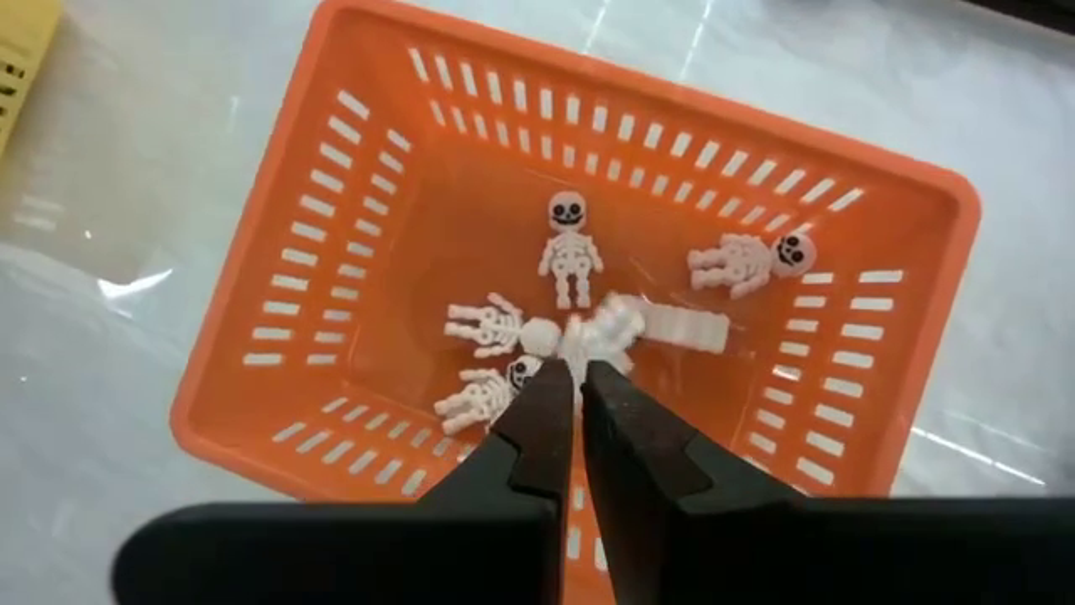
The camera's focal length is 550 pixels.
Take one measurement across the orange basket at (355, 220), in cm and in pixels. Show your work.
True size: about 15.2 cm
Edges: (243, 213), (913, 424)
Apparent size = sqrt((913 - 243)^2 + (424 - 213)^2) = 702 px
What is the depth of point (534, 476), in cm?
6.3
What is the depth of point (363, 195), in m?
0.157
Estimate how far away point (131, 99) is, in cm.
18.9
